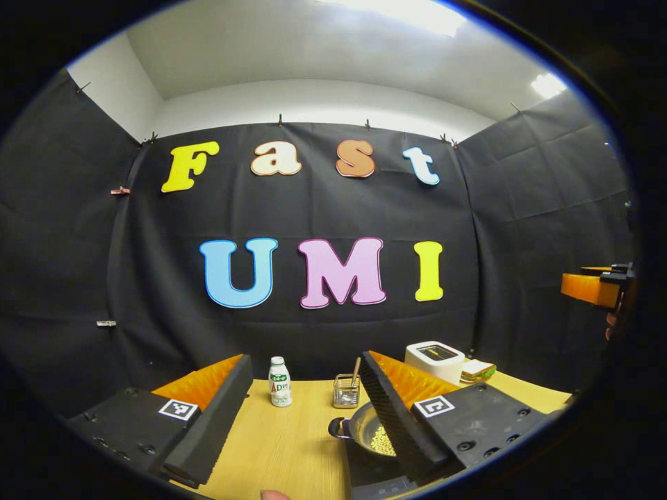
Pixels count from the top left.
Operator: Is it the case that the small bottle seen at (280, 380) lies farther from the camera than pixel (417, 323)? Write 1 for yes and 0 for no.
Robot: 0
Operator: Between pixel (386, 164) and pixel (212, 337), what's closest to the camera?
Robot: Pixel (212, 337)
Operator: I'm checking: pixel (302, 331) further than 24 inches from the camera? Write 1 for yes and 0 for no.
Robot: 1
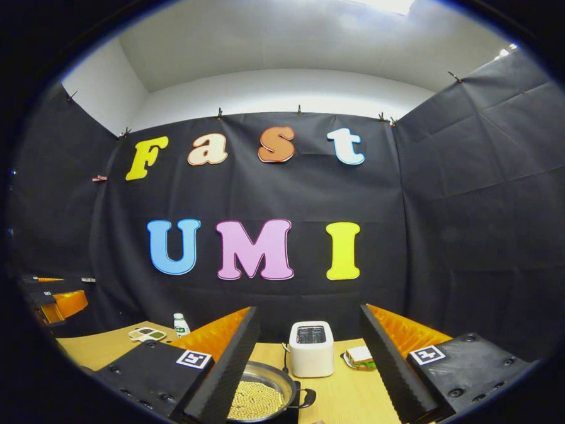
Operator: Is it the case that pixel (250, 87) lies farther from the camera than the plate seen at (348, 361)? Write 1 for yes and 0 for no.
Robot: 1
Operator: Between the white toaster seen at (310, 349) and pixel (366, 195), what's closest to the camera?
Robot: The white toaster seen at (310, 349)
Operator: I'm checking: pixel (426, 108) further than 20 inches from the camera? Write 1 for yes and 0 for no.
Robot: 1
